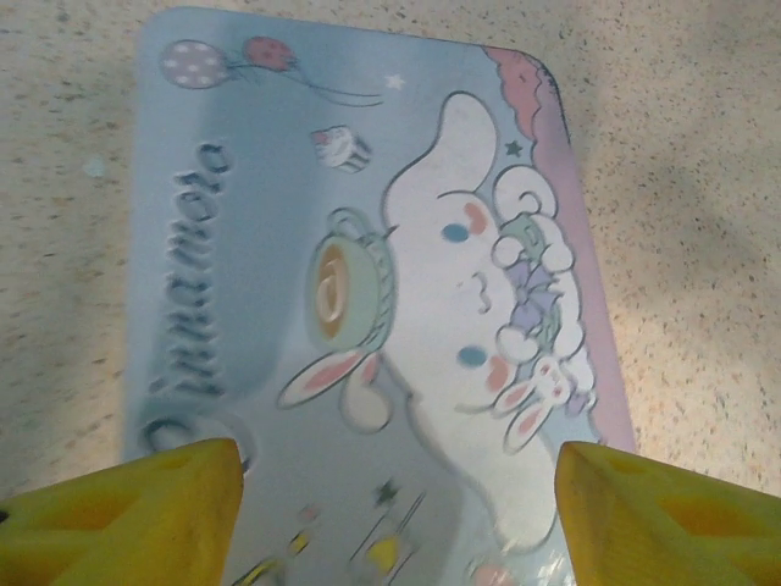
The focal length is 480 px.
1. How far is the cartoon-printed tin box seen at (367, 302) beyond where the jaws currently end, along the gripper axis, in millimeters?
39 millimeters
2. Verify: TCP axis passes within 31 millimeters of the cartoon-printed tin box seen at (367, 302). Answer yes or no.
yes
